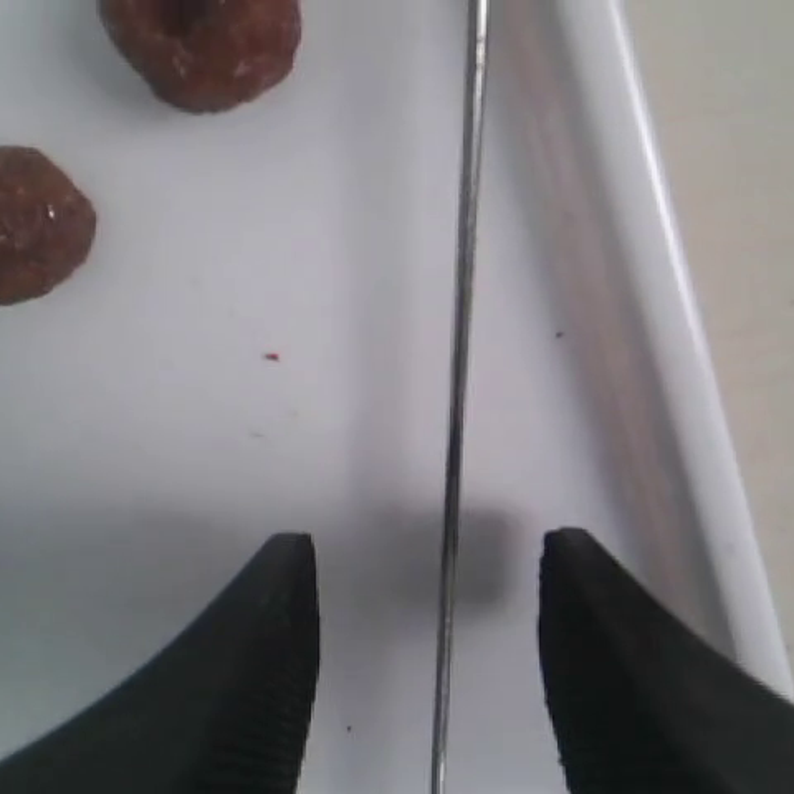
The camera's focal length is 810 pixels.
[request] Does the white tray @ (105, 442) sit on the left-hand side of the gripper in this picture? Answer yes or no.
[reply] yes
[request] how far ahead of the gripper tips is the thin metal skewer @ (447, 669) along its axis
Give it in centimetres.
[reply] about 1.6 centimetres
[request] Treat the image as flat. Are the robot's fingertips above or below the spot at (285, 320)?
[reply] below
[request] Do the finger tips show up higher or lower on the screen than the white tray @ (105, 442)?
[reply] lower
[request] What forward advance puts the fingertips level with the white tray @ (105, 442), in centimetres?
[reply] about 3.2 centimetres
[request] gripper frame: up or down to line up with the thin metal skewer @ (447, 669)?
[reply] down
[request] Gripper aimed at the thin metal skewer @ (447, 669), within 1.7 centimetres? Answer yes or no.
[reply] no
